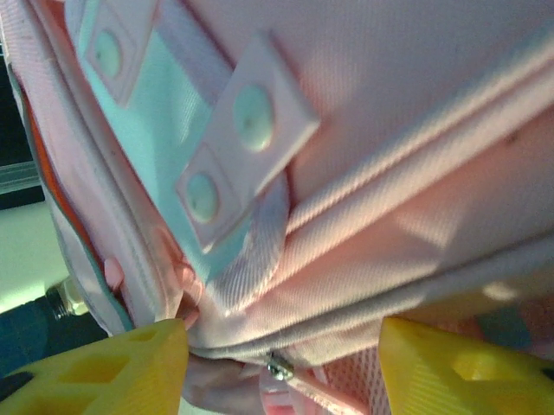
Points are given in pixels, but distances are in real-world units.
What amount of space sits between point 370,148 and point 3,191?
2.654ft

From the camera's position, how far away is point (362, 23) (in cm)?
6.7

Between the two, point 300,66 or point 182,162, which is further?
point 182,162

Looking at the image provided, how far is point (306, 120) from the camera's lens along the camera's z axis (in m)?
0.075

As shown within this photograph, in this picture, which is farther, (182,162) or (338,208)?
(182,162)

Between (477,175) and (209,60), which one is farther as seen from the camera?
(209,60)

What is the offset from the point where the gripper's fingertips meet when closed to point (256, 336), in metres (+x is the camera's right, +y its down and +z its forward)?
(-0.009, 0.009, 0.023)

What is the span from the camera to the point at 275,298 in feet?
0.339

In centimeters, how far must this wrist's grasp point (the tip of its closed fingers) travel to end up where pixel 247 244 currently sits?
2.7

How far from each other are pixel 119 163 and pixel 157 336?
7.9cm

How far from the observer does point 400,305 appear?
3.23 inches

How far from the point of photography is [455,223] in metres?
0.070

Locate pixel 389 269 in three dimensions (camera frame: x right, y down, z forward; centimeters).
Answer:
(2.6, 1.4, 8.0)

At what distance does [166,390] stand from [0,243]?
0.476m

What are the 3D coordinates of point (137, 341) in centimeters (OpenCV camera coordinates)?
(-3.2, 3.0, 7.7)

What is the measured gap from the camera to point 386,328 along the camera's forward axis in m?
0.087

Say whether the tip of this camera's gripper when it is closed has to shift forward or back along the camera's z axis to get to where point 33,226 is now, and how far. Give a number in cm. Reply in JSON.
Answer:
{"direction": "forward", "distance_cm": 35.6}

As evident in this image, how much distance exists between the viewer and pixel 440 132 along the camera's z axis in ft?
0.208

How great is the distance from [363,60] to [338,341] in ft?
0.254

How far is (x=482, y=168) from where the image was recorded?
0.065m

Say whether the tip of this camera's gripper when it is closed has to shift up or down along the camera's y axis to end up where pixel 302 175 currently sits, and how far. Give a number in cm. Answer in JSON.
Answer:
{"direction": "up", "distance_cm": 4.3}

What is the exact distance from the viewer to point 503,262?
66 mm

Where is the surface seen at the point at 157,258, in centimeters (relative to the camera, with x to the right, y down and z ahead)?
(-4.7, 1.9, 13.1)

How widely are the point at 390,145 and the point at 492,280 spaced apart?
0.035 meters
